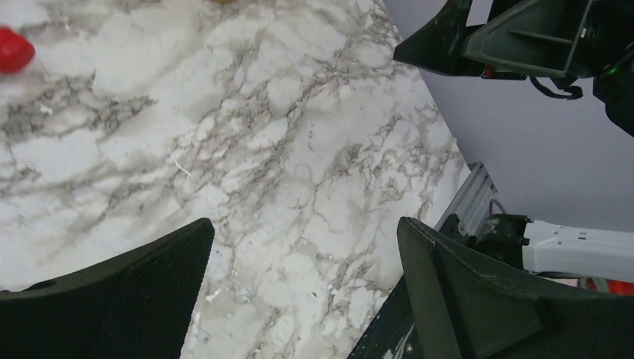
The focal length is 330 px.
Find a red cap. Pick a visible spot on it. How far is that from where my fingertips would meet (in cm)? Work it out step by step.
Where the fingertips would meet: at (304, 224), depth ~ 14.9 cm
Red cap: at (16, 48), depth ~ 23.9 cm
Ahead = object depth - fingertip depth = 23.9 - 14.9 = 9.0 cm
Right of the fingertips ~ -21.7 cm
Down from the fingertips ~ -11.9 cm
Total distance = sqrt(ahead**2 + right**2 + down**2) = sqrt(9.0**2 + (-21.7)**2 + (-11.9)**2) = 26.3 cm
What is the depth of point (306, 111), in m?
0.471
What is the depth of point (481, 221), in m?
0.719
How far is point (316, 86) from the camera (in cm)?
49.7
